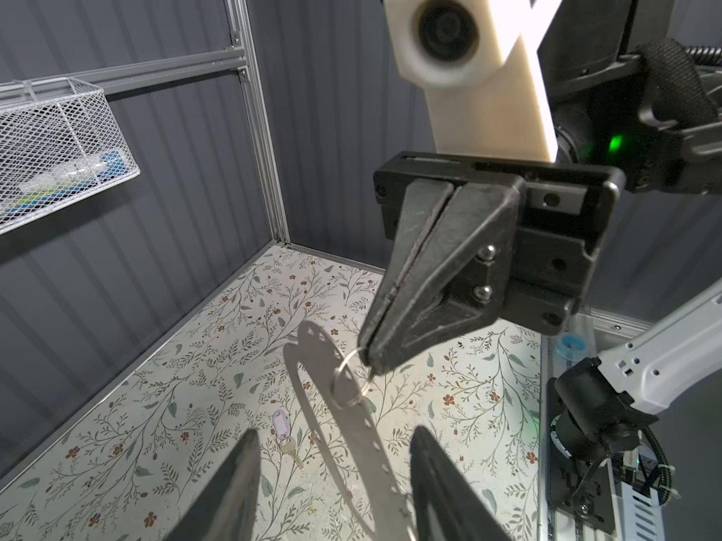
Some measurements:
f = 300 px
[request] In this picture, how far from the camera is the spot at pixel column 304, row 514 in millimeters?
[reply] 412
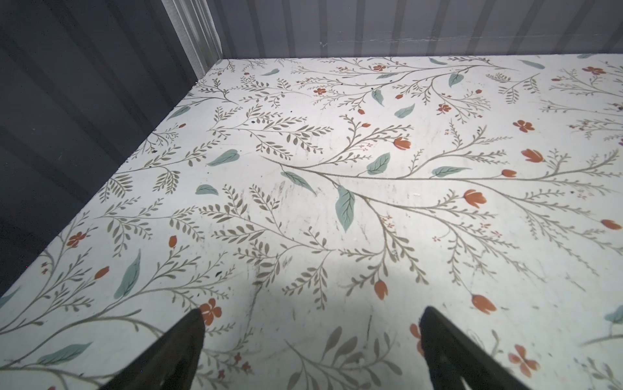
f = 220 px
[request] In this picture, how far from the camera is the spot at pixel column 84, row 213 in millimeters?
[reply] 195
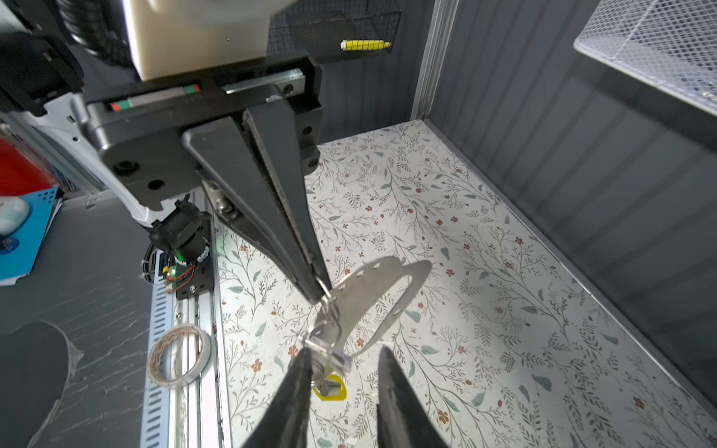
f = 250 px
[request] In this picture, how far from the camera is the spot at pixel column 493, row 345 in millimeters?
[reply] 458
